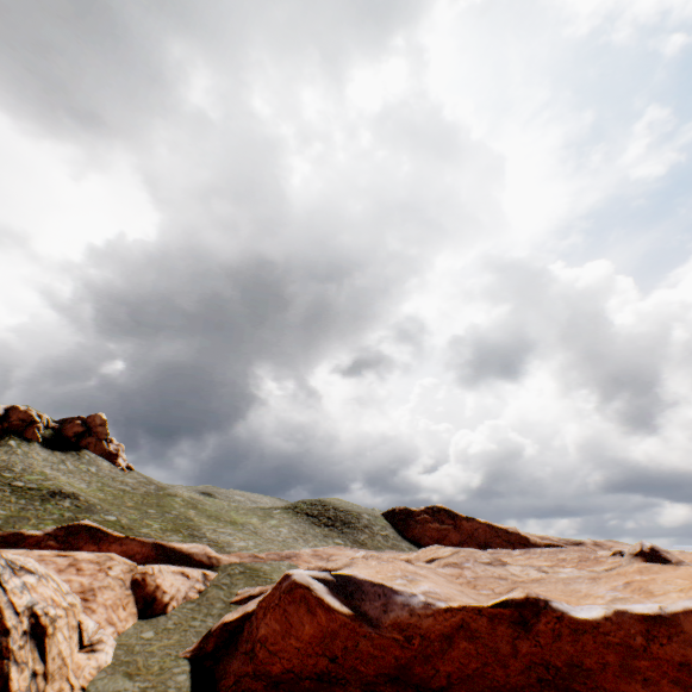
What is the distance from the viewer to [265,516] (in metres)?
57.3

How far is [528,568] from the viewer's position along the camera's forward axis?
25.6 metres

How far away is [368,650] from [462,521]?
159 feet

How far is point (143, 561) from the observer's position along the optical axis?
30326 mm

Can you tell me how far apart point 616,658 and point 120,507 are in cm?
4863

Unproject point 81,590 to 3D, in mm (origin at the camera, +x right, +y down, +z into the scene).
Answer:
(-15298, 14226, 22687)

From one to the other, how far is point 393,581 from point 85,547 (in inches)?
1011

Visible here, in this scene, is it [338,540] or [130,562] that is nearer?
[130,562]

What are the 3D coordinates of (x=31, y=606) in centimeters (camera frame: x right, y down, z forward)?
(-1280, 1068, 1601)

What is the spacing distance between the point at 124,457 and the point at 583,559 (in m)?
70.0

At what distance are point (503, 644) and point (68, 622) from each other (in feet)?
63.0

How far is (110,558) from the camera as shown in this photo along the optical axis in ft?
84.5

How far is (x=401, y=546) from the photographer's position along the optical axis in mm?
54616

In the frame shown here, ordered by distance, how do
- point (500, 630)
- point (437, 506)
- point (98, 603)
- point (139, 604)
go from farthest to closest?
point (437, 506) → point (139, 604) → point (98, 603) → point (500, 630)

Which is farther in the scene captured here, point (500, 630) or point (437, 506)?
point (437, 506)

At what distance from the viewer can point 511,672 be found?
15.7 meters

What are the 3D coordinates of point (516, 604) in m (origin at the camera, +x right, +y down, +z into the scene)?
(7.15, 10.84, 15.87)

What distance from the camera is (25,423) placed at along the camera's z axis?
2260 inches

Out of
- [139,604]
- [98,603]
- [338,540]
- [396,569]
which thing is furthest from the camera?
[338,540]

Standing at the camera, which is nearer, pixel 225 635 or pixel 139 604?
pixel 225 635

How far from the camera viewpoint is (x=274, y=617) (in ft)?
58.8

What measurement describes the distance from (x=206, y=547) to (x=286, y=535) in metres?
17.6

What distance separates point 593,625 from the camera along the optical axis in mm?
14676
